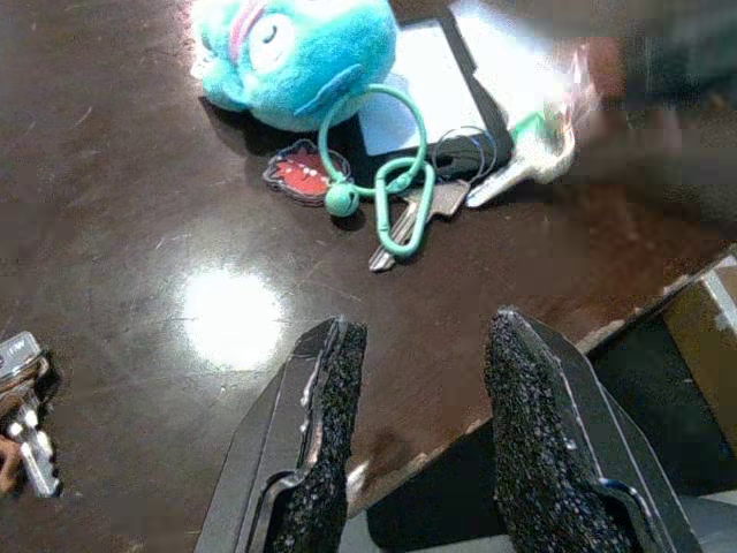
**How much distance lies between the keys at (405, 198) and the spot at (424, 141), point to point (mm)? A rough figure will do. Answer in JSON.**
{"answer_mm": 23}

**Tell me: the spot at (59, 493) or the keys at (405, 198), which is nearer the camera? Answer in JSON.**
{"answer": "spot at (59, 493)"}

**If I'm looking through this camera, how far away is the spot at (397, 93) (mm)? A rough figure will do. Answer in JSON.**
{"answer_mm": 179}

**How far into the scene is the spot at (469, 210), counting from the camera (mm)? A rough figure will do. Answer in JSON.**
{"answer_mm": 182}

**So how far away from us is the spot at (424, 141) in this picture (mm)? A rough figure will do. Answer in JSON.**
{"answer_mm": 178}

**Calculate the distance from the spot at (397, 93) to the spot at (390, 107). Use mm. A rough figure will do. Answer in JSON.**
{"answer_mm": 22}

**The spot at (417, 225) or the spot at (390, 107), farther from camera? Answer in JSON.**
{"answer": "spot at (390, 107)"}

